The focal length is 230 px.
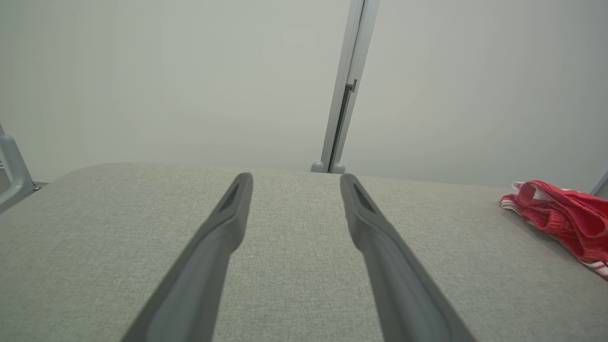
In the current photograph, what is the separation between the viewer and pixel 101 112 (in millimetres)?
670

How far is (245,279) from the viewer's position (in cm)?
22.3

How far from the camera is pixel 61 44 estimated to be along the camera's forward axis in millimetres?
573

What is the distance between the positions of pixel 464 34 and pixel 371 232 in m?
0.779

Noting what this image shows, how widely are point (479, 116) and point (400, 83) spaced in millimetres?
296

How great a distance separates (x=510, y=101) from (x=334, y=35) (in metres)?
0.594

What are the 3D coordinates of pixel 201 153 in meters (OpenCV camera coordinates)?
(-0.325, -0.033, 0.745)

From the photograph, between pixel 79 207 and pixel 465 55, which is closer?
pixel 79 207

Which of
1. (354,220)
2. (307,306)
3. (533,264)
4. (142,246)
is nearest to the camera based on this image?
(354,220)

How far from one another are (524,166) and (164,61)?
4.003ft

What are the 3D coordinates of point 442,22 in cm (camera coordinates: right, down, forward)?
(36.6, -37.4, 60.1)

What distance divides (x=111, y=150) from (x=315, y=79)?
2.225ft

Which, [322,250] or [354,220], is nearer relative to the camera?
[354,220]

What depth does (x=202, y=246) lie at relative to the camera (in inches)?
2.76

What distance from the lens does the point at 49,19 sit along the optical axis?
0.542m

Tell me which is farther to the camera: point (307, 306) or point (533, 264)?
point (533, 264)

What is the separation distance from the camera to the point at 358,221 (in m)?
0.079

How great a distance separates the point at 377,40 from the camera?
617 mm

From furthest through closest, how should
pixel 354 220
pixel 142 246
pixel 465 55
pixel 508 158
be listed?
1. pixel 508 158
2. pixel 465 55
3. pixel 142 246
4. pixel 354 220

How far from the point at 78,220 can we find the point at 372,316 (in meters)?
0.347

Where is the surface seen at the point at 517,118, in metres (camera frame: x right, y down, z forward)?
(0.695, -0.148, 0.736)

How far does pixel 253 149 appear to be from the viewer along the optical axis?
74.7cm

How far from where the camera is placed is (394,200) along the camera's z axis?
38.4cm
